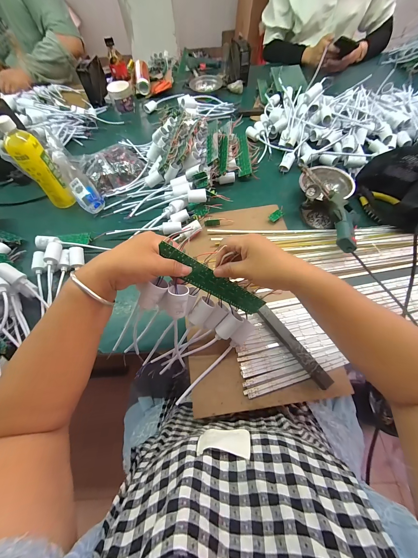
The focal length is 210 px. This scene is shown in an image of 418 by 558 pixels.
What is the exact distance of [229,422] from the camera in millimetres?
353

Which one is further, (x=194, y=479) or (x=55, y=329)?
(x=55, y=329)

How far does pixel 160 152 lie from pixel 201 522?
2.330 ft

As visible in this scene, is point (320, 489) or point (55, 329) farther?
point (55, 329)

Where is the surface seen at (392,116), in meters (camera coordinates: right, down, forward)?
(0.533, -0.471, 0.614)

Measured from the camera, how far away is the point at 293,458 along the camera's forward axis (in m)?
0.209

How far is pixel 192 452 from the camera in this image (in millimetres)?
225

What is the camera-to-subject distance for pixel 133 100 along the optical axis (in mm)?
841

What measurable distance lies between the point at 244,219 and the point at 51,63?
3.309 ft

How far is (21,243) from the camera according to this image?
1.766 ft

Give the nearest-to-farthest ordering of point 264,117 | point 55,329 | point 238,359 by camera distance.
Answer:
1. point 55,329
2. point 238,359
3. point 264,117

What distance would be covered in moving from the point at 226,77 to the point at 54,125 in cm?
66.9

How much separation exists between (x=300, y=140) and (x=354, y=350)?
24.50 inches

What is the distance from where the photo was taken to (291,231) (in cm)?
50.7

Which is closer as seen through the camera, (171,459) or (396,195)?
(171,459)

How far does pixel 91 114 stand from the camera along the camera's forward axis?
784 mm

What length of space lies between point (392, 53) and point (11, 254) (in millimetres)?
1526

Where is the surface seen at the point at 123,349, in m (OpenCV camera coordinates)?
(-0.161, 0.134, 0.401)

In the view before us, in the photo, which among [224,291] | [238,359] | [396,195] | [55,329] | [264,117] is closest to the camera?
[55,329]

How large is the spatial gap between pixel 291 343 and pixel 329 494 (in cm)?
20.5

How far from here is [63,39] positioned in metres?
0.806

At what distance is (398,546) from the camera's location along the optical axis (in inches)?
6.08

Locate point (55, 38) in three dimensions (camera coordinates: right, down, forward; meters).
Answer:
(-0.590, -0.921, 0.813)
